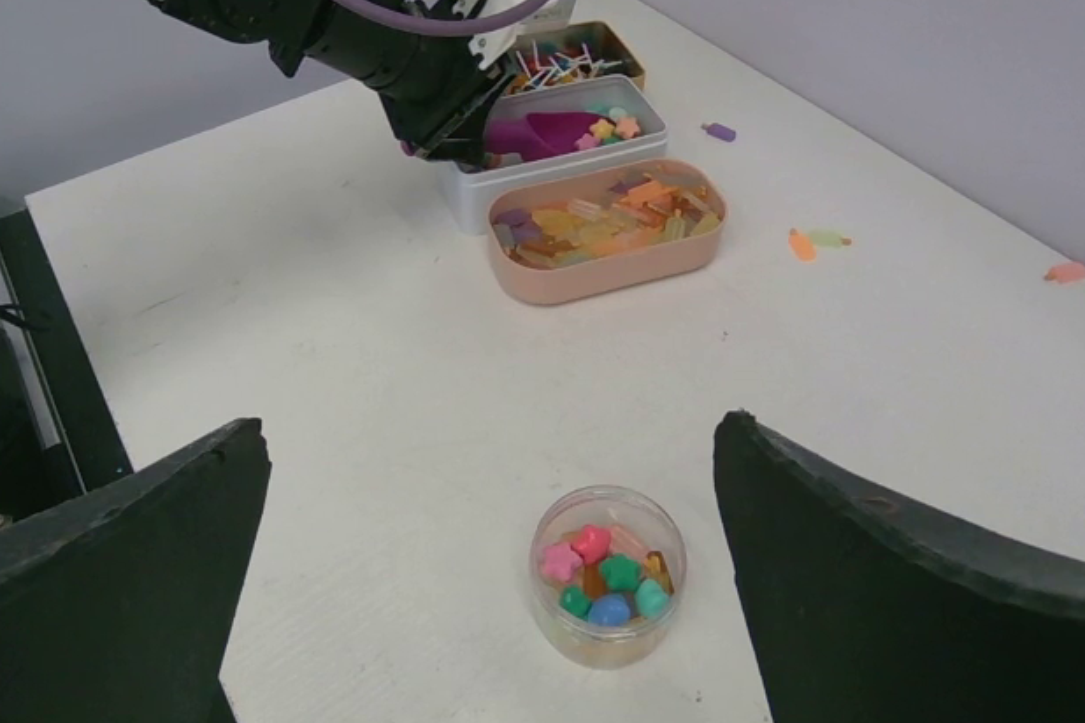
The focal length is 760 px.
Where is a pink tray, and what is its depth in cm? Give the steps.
Pixel: (538, 286)
Edge pixels: (490, 256), (725, 204)
Span in pixels = √((725 − 490)² + (256 − 204)²) = 241 px
Actual span ≈ 19.6 cm
Distance = focal length × actual span ÷ span in pixels = 760 × 19.6 ÷ 241 = 61.8 cm
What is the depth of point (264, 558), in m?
0.463
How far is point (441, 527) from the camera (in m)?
0.475
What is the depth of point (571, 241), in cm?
61.8
